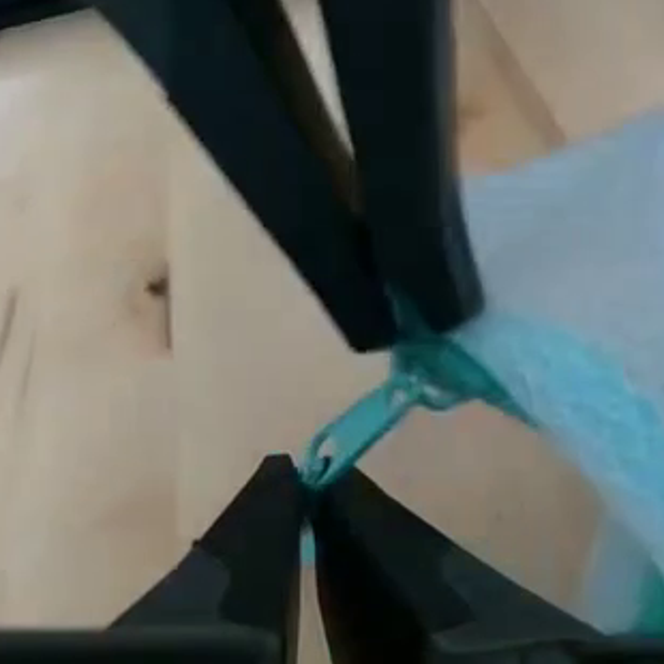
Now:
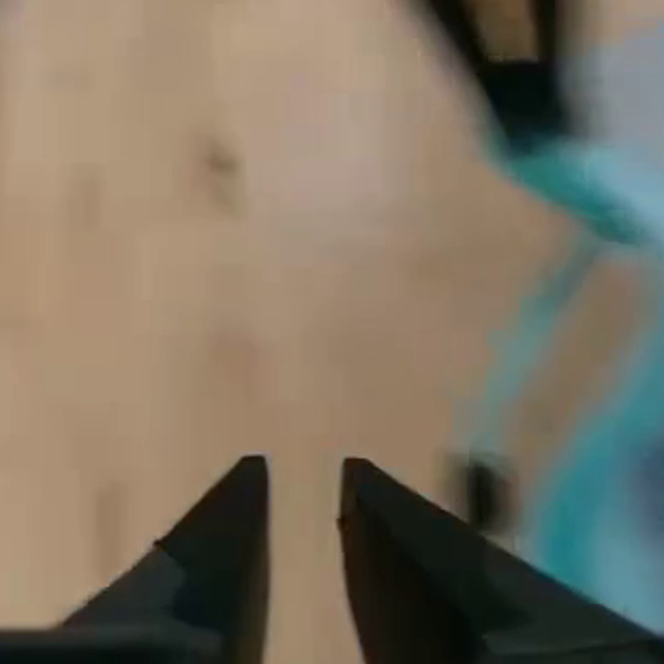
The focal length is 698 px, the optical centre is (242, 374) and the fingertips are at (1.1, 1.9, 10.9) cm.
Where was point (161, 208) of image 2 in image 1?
[86, 330]
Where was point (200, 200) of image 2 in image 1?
[128, 325]
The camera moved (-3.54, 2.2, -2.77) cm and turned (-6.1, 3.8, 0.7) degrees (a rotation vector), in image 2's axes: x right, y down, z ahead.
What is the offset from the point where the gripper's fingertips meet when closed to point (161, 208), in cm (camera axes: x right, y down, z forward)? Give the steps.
Match in image 1: (86, 330)
Lens distortion: small
Without the rotation = (86, 330) rotated by (6.1, -3.8, -0.7) degrees = (33, 255)
Parallax in x = 33 - 161 = -128 px
Pixels from centre = 33 - 242 = -209 px
Depth = (focal length * move right - pixels from centre * move ahead) / parallax = (698 * (-3.54) - (-209) * (-2.77)) / (-128) = (-2470.92 - 578.93) / (-128) = -3049.85 / (-128) = 23.8 cm
Right of the camera = (x - centre x) * depth / focal length = (161 - 242) * 23.8 / 698 = -2.8 cm
Down from the camera = (y - centre y) * depth / focal length = (208 - 374) * 23.8 / 698 = -5.7 cm
Offset = (right, down, depth) - fingertips = (-2.8, -5.7, 23.8) - (1.1, 1.9, 10.9) = (-3.9, -7.6, 12.9) cm
If I closed now, would that point be between the fingertips? no
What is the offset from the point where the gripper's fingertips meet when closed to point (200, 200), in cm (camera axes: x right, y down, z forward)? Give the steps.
Match in image 1: (128, 325)
Lens distortion: small
Without the rotation = (128, 325) rotated by (6.1, -3.8, -0.7) degrees = (77, 250)
Parallax in x = 77 - 200 = -123 px
Pixels from centre = 77 - 242 = -165 px
Depth = (focal length * move right - pixels from centre * move ahead) / parallax = (698 * (-3.54) - (-165) * (-2.77)) / (-123) = (-2470.92 - 457.05) / (-123) = -2927.97 / (-123) = 23.8 cm
Right of the camera = (x - centre x) * depth / focal length = (200 - 242) * 23.8 / 698 = -1.4 cm
Down from the camera = (y - centre y) * depth / focal length = (200 - 374) * 23.8 / 698 = -5.9 cm
Offset = (right, down, depth) - fingertips = (-1.4, -5.9, 23.8) - (1.1, 1.9, 10.9) = (-2.5, -7.8, 12.9) cm
If I closed now, would that point be between the fingertips? no
